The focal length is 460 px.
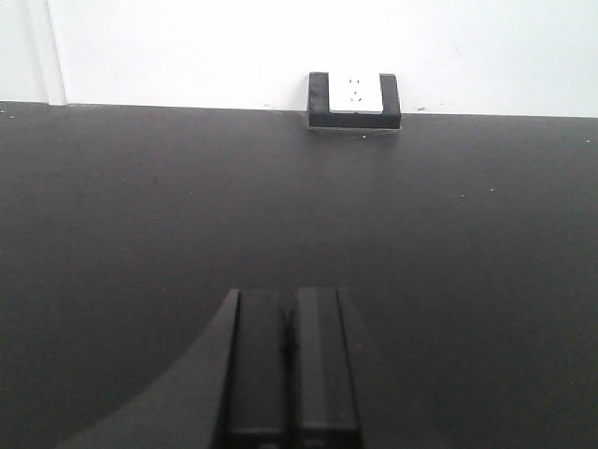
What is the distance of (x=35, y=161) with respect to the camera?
589 millimetres

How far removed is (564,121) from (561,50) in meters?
0.121

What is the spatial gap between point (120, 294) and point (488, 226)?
0.361 m

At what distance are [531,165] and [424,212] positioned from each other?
232 mm

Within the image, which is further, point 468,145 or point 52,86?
point 52,86

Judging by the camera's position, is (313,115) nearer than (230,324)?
No

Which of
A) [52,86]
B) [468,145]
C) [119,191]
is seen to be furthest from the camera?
[52,86]

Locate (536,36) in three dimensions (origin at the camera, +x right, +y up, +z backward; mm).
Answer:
(408, 276, -766)

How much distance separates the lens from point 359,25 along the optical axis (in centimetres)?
75.6

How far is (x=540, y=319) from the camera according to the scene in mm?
358

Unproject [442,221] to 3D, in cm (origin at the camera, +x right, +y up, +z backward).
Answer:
(16.2, -1.8, -48.8)

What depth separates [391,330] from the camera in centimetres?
34.2

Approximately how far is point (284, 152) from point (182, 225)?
0.755 ft

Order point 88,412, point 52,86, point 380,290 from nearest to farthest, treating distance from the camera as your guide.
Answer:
point 88,412 < point 380,290 < point 52,86

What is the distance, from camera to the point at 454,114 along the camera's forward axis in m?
0.827

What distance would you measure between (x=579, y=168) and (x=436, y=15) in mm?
323

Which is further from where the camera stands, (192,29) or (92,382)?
(192,29)

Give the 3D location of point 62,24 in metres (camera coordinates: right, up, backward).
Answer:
(-0.365, 0.290, -0.751)

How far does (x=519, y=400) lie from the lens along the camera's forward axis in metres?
0.290

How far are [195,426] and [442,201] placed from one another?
49.8 centimetres

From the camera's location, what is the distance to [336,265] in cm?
41.2

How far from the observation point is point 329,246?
1.438 feet

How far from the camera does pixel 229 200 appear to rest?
0.514 meters
